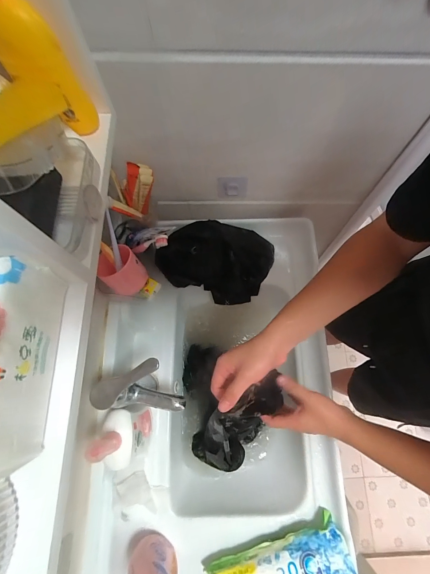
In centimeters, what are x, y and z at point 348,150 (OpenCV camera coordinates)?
(26.2, -26.3, 50.2)

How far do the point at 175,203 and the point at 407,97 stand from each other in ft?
1.561

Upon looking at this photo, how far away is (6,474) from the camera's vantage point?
0.177 metres

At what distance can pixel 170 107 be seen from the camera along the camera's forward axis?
423 mm

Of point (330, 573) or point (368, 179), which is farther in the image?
point (368, 179)

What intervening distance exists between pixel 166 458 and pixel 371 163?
0.756m

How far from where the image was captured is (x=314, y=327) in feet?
1.266

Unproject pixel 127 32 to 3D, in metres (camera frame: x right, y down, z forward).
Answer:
(-0.107, -0.319, 0.355)

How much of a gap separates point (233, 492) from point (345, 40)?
2.622ft

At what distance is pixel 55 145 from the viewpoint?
247mm

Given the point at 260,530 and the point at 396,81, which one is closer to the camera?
the point at 396,81

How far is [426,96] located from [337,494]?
711mm

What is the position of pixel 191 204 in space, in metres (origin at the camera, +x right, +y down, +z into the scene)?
(-0.054, -0.200, 0.653)

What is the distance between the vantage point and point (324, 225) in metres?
0.727

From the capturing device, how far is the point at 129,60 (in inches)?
14.58

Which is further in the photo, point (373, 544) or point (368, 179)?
point (373, 544)

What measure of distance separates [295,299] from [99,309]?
0.392 metres

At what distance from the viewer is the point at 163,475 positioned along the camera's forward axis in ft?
1.721

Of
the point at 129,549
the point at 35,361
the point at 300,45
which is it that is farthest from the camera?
the point at 129,549

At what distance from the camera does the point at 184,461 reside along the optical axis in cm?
58.7

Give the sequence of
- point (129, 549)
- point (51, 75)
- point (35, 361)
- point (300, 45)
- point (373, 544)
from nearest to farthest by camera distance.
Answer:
1. point (35, 361)
2. point (51, 75)
3. point (300, 45)
4. point (129, 549)
5. point (373, 544)

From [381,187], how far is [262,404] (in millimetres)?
549

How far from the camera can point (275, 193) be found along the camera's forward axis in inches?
24.06
